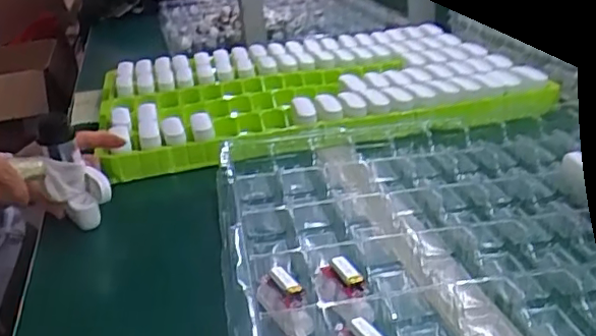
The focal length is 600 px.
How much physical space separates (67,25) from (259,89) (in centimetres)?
191.1

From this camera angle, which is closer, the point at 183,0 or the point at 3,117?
the point at 183,0

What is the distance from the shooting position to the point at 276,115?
71.3cm

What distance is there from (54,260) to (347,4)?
2.349ft

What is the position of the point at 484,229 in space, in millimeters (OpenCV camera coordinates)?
(150, 49, 486)

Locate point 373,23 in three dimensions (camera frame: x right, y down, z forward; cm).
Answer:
(13.0, -24.7, 103.6)

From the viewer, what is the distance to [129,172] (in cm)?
65.2

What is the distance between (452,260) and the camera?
18.69 inches

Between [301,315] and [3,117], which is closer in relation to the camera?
[301,315]

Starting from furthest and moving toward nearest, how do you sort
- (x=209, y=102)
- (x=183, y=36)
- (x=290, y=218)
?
(x=183, y=36), (x=209, y=102), (x=290, y=218)

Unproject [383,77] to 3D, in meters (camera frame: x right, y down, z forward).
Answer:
(0.109, -0.114, 0.766)

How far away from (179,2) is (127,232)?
30.68 inches

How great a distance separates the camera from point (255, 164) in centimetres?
64.9

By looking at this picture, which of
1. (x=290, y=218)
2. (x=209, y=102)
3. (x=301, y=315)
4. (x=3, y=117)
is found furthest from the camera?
(x=3, y=117)

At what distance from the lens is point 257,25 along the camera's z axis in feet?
3.43

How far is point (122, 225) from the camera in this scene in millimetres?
637

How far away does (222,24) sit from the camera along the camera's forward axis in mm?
1013

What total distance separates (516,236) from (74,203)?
390mm

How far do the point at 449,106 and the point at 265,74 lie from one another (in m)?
0.27

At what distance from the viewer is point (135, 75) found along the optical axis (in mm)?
877

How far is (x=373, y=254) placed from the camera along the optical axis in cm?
47.1

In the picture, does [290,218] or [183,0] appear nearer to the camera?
[290,218]

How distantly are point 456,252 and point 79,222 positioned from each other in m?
0.34
